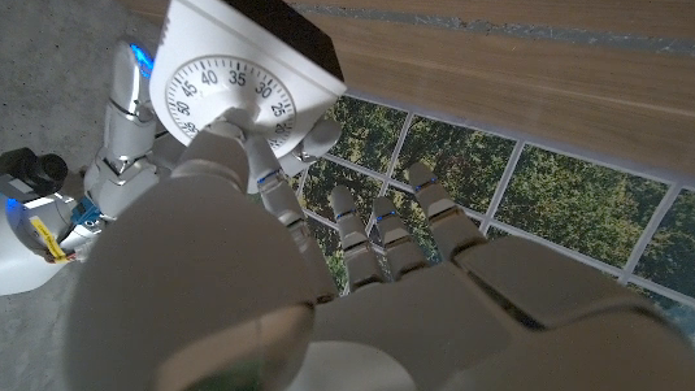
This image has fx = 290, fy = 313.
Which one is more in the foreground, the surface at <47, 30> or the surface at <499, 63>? the surface at <499, 63>
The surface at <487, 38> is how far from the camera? 30.7 cm
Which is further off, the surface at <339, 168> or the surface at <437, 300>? the surface at <339, 168>
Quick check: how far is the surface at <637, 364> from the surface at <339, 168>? 62.1 cm
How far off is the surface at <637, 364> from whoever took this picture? 4.8 cm
